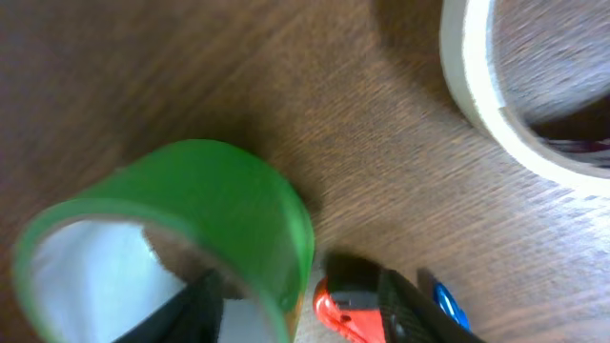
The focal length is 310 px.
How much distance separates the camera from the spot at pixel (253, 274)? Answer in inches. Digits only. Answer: 3.1
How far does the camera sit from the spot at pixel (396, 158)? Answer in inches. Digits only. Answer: 4.4
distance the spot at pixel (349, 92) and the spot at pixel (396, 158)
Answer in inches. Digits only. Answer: 1.1
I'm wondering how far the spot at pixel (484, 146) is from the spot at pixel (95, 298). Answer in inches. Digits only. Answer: 6.0
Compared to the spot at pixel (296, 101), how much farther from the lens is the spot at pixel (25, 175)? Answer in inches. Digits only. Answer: 1.5
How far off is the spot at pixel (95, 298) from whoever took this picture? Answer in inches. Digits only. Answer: 4.6
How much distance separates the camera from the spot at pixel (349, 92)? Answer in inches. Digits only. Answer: 4.2
